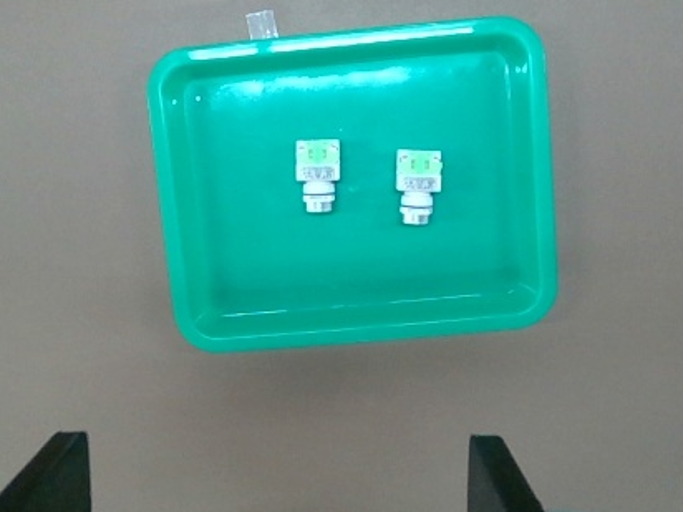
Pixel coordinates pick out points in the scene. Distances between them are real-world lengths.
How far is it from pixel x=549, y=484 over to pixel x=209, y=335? Approximately 13.6 in.
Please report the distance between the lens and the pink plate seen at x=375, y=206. Pink plate not visible.
